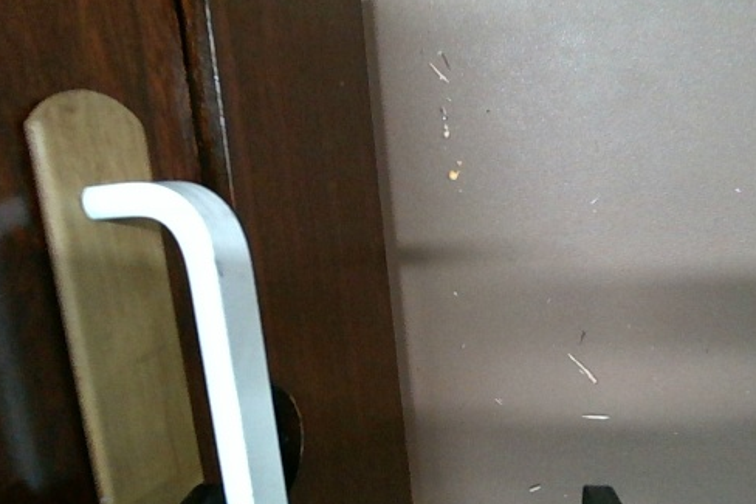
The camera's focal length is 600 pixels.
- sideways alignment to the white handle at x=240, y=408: Left by 3cm.
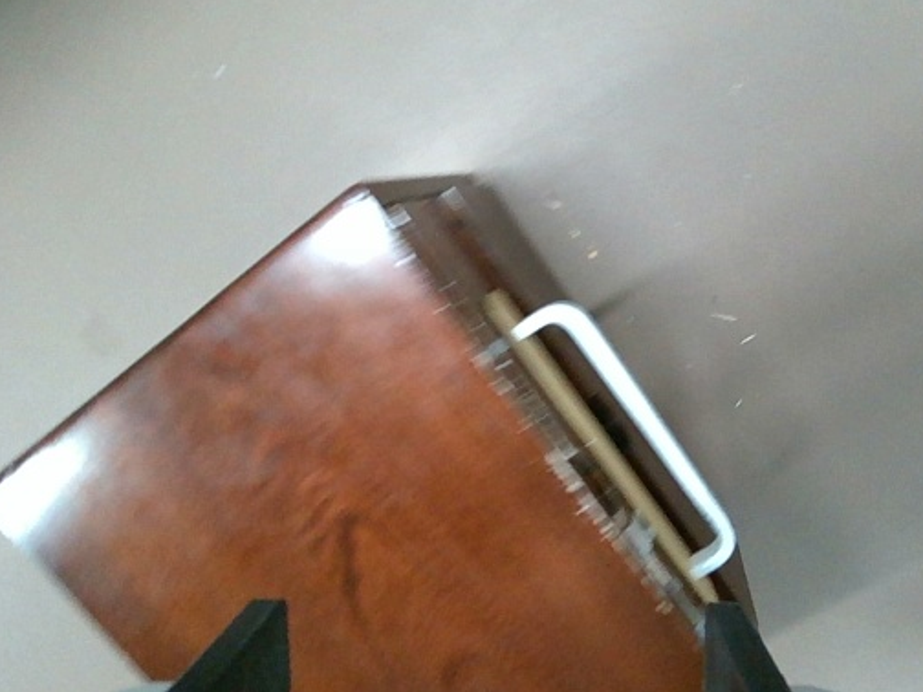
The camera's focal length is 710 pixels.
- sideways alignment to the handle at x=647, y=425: Right by 6cm.
